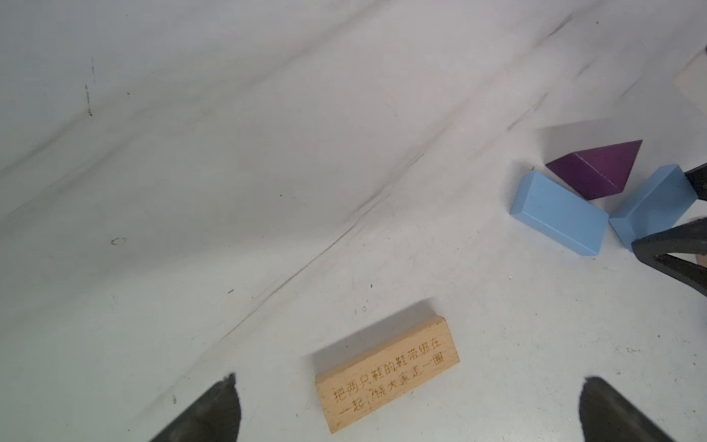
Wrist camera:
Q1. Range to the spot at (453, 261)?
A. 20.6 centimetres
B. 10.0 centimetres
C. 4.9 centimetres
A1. A

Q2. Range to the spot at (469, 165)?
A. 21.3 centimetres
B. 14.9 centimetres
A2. A

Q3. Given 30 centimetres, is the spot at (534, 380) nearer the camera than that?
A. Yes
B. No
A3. A

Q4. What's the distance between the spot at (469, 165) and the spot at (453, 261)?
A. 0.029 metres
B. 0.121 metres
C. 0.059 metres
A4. C

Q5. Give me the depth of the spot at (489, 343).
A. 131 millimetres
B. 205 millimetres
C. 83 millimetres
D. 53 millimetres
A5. B

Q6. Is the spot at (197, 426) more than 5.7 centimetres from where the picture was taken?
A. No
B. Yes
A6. B

